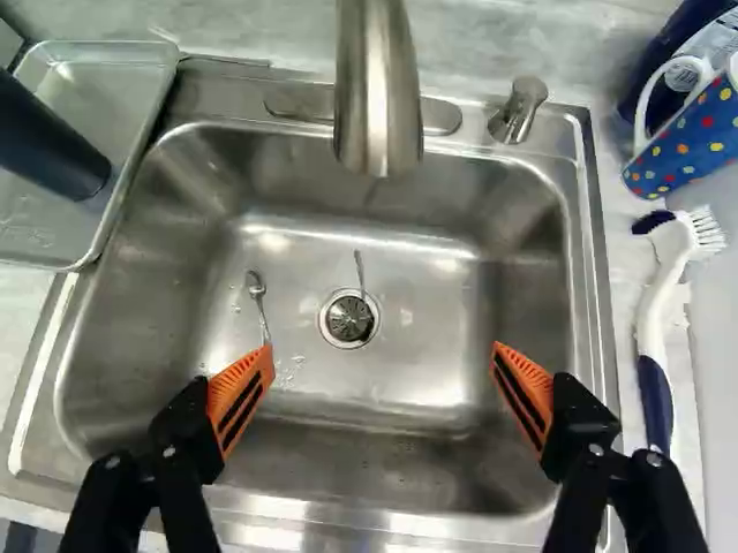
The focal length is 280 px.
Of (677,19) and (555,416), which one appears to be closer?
(555,416)

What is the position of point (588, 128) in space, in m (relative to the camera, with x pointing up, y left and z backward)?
(0.217, -0.286, -0.372)

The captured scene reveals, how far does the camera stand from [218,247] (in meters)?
0.485

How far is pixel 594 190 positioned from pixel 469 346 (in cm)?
27.9

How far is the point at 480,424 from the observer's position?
1.361ft

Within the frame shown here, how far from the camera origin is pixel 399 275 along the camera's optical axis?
0.516m

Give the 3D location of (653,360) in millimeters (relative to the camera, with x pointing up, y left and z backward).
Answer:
(-75, -280, -276)

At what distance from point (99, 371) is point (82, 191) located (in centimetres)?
21.2

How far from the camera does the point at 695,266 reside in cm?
29.3

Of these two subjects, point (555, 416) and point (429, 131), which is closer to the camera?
point (555, 416)

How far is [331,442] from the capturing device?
368 millimetres

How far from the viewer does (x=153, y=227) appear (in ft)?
1.223

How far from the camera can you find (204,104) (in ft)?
1.193

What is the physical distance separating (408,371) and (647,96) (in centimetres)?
46.1

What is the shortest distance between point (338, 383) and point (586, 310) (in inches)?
14.19

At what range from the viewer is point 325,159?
39.3 cm

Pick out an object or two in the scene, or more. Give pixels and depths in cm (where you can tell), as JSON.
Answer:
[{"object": "sink", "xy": [445, 300], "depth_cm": 50.1}, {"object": "dotted mug", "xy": [694, 137]}, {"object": "dark cup", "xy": [50, 146]}, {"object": "tray", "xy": [126, 86], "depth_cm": 36.5}]
